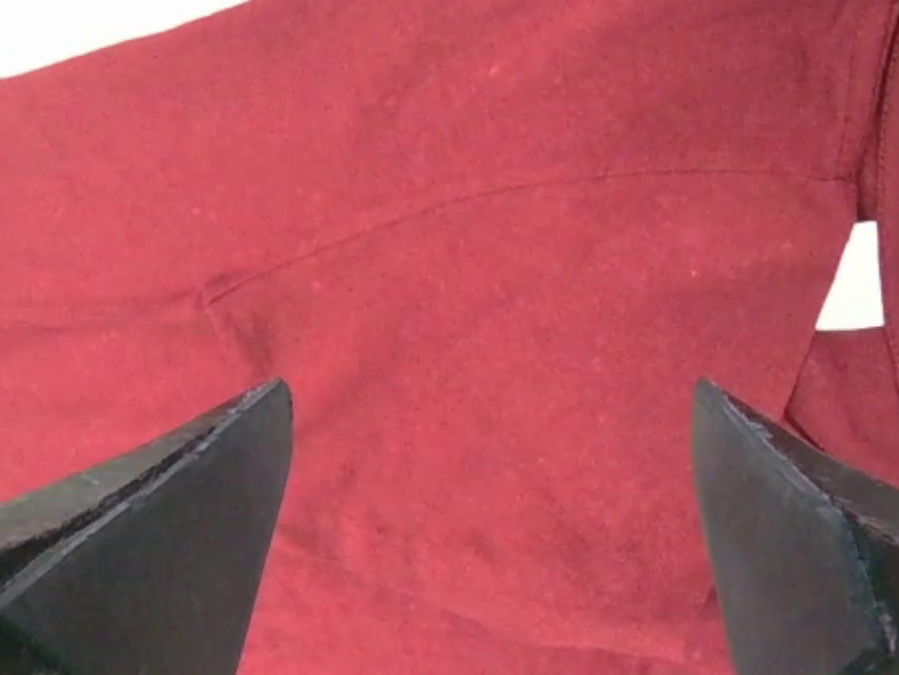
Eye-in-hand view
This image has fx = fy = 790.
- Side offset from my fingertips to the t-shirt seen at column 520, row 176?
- 6 mm right.
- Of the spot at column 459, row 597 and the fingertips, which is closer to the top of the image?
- The fingertips.
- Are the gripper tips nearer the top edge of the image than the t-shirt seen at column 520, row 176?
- No.
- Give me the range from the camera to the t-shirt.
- Approx. 256 mm.
